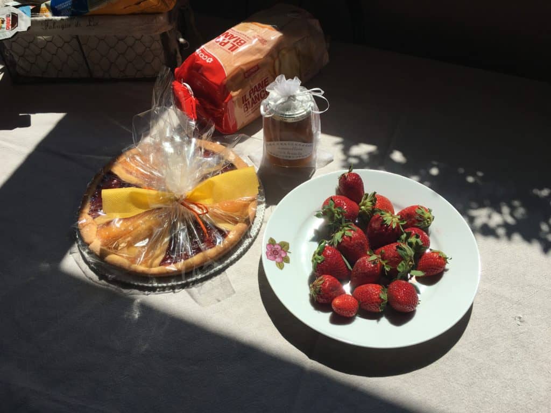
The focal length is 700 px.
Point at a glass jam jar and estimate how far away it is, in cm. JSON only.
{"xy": [291, 133], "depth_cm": 97.9}
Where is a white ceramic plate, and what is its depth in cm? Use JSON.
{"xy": [391, 325], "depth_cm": 82.7}
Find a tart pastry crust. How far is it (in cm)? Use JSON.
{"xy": [159, 223], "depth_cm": 92.3}
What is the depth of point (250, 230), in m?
0.950
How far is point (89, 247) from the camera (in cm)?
91.6
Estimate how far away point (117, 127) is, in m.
1.131
